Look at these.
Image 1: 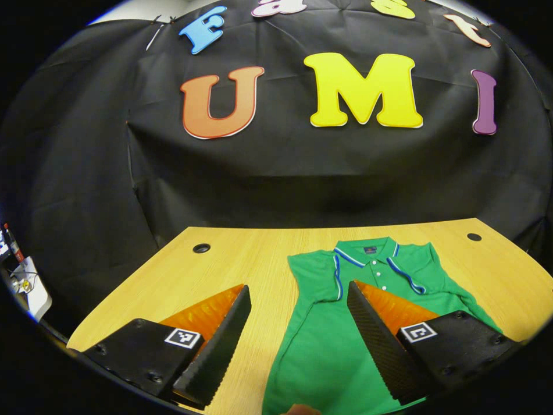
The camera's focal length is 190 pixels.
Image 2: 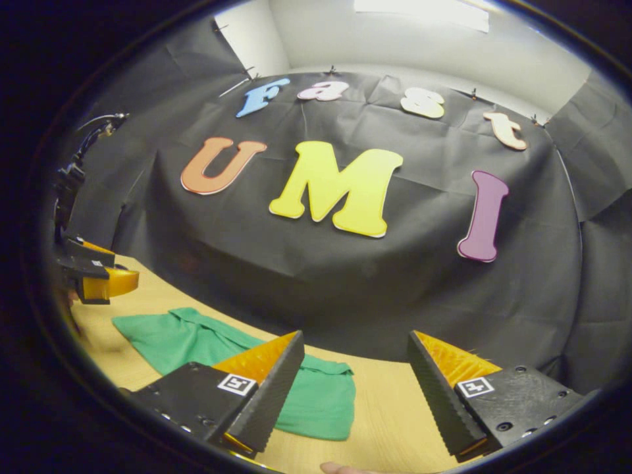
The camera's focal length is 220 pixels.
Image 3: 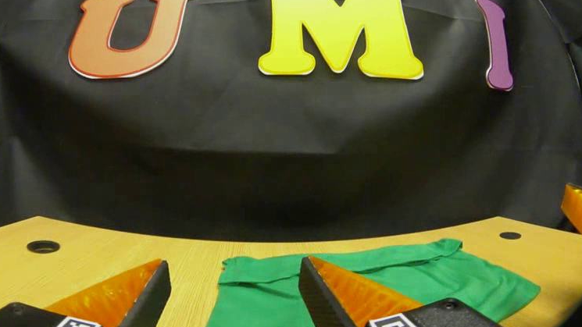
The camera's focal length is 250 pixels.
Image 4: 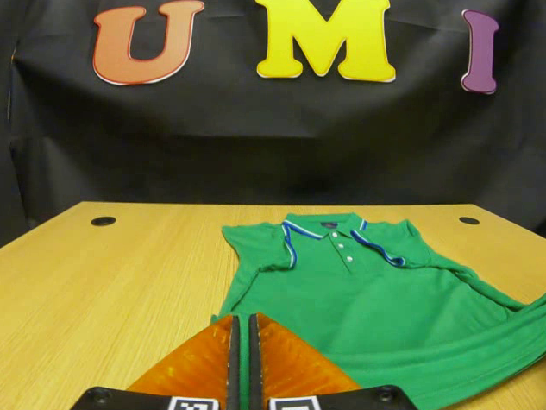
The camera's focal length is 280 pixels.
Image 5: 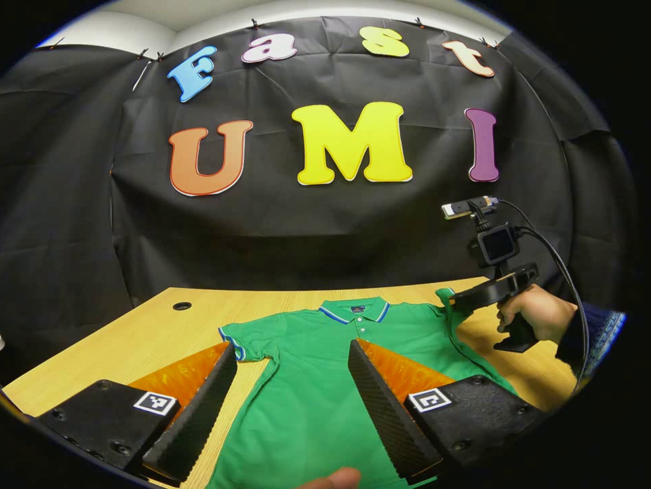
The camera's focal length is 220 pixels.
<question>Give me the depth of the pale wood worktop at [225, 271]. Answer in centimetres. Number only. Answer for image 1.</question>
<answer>37.3</answer>
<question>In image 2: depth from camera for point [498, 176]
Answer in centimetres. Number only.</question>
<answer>48.4</answer>
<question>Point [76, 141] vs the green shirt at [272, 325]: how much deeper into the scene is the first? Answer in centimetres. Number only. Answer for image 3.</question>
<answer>16.5</answer>
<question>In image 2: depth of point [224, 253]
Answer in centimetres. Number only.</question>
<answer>58.1</answer>
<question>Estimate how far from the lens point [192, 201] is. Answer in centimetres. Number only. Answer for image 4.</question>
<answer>67.4</answer>
